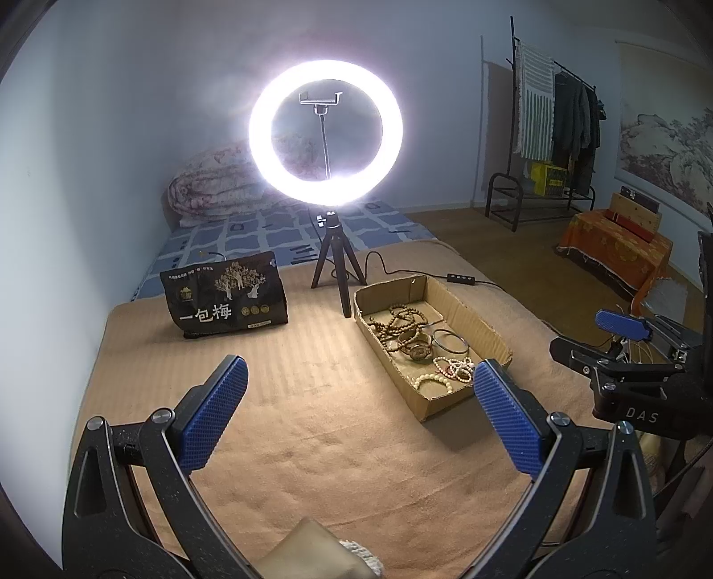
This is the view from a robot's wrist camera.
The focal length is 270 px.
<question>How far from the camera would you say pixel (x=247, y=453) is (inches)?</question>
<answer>Roughly 12 in from the viewpoint.</answer>
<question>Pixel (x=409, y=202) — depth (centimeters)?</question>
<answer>198 cm.</answer>
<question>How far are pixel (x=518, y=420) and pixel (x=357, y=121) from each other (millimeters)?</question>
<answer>The distance is about 1813 mm.</answer>
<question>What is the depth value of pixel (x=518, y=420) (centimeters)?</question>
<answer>About 7 cm.</answer>
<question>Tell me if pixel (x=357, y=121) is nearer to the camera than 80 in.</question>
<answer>yes</answer>
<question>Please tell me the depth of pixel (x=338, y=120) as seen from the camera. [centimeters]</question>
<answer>I'd estimate 150 cm.</answer>
